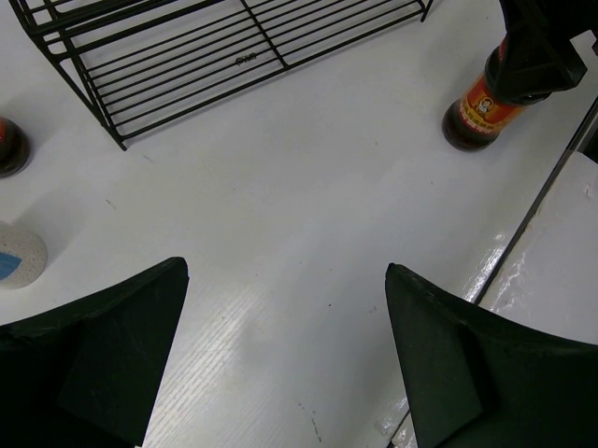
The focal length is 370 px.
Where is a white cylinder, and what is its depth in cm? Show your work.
Location: (23, 252)
Opposite edges: (23, 229), (23, 286)
Size in the image = 286 − 229 = 57 px
Actual size ≈ 5.7 cm
Distance from the camera = focal length × actual size / size in the image = 370 × 5.7 / 57 = 37.0 cm
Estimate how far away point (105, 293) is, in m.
0.103
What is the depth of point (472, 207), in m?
0.424
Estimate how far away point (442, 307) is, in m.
0.094
